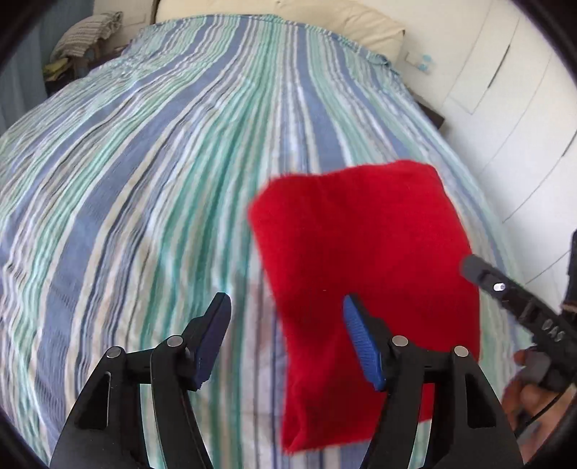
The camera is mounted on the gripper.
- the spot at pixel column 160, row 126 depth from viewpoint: 0.312 meters
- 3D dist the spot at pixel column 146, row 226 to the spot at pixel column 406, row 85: 1.921 meters
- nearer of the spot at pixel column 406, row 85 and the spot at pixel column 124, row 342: the spot at pixel column 124, row 342
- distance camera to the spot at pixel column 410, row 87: 1.245 meters
